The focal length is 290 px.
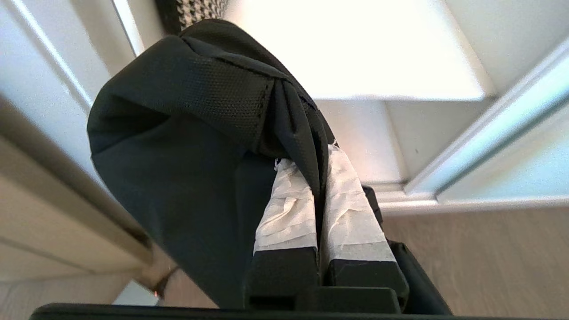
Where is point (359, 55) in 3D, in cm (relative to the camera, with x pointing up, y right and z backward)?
(26.2, 18.0, -69.8)

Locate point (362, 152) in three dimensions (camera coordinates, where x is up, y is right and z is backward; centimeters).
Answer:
(4.6, 30.4, -113.8)

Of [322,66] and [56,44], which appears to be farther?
[322,66]

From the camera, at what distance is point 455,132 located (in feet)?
2.646

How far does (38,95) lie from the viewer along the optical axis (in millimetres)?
406

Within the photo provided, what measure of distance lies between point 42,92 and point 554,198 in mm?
1597

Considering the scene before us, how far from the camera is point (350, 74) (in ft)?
2.165

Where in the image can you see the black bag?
[186,133]

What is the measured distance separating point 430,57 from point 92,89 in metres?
0.734

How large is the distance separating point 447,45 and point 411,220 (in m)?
0.628

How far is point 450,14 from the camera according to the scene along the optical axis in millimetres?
843

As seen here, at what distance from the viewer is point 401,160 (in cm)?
114.0

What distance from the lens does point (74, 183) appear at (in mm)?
617

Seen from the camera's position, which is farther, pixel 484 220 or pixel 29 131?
pixel 484 220

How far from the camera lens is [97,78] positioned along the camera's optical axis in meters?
0.409

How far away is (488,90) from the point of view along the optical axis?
27.01 inches

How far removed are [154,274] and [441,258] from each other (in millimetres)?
982
